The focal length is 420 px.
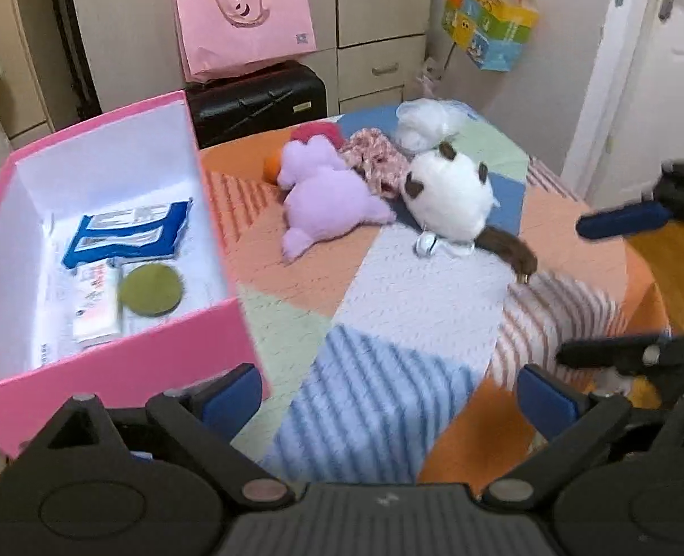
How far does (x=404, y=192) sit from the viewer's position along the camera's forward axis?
36.8 centimetres

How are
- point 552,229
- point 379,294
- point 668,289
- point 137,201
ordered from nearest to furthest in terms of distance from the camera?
1. point 379,294
2. point 552,229
3. point 137,201
4. point 668,289

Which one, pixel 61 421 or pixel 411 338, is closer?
pixel 61 421

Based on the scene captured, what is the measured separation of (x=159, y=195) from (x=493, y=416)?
0.40 m

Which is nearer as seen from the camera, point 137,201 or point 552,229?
point 552,229

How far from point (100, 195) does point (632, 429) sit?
488mm

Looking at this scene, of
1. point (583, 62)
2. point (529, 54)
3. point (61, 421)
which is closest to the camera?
point (61, 421)

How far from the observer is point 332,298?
0.34m

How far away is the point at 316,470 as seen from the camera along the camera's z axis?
0.25m

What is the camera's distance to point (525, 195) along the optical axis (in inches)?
16.26

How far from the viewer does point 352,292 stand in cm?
34.0

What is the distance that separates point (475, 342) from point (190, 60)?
888 millimetres

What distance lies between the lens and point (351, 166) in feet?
1.34

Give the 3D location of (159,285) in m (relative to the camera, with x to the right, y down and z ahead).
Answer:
(-0.147, 0.006, 0.315)

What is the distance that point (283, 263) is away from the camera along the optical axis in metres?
0.36

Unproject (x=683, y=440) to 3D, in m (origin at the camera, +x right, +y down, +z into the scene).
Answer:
(0.071, 0.036, 0.062)

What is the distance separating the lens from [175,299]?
322mm

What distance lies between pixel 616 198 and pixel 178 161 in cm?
128.2

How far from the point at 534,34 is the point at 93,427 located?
1.15 meters

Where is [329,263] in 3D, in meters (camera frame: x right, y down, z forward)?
(-0.011, -0.012, 0.362)

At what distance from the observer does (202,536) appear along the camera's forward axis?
0.159 feet

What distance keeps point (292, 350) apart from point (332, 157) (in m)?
0.18

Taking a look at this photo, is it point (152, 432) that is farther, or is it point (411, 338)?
point (411, 338)
